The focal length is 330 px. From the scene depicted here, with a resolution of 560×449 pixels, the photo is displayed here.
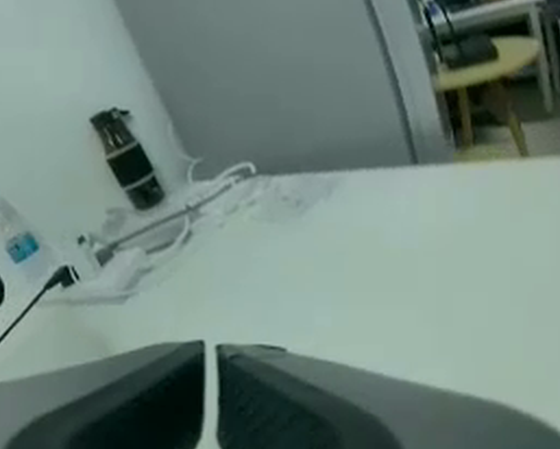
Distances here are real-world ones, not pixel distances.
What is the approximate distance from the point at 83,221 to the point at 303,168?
0.505 m

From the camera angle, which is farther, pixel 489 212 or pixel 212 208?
pixel 212 208

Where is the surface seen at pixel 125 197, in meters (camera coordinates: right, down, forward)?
(-0.373, -0.062, 0.735)

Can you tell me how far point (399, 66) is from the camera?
1.522 ft

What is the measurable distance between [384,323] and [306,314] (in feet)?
0.242

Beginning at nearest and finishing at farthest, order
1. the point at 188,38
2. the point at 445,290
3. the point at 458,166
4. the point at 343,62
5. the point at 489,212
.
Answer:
1. the point at 445,290
2. the point at 489,212
3. the point at 458,166
4. the point at 343,62
5. the point at 188,38

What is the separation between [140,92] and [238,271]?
0.594 metres

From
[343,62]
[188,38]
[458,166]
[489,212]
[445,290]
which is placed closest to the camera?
[445,290]

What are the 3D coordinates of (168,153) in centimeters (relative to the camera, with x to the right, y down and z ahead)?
(-28.7, -18.4, 80.7)

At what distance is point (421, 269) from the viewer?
30.9 cm

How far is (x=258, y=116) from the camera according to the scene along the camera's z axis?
630mm

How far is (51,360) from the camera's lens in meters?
0.355

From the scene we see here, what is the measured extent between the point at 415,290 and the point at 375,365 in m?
0.079

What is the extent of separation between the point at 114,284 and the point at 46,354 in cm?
13.7

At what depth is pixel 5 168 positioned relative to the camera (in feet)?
1.718

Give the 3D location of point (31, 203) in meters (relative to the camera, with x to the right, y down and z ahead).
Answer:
(-0.522, -0.033, 0.572)

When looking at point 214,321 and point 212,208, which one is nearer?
point 214,321

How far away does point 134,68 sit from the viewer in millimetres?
717

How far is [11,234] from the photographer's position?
53.8 cm

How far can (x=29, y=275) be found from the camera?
56.4 cm

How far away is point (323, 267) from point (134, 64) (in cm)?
70.6

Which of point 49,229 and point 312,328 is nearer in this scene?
point 312,328

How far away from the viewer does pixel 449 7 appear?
5.754ft
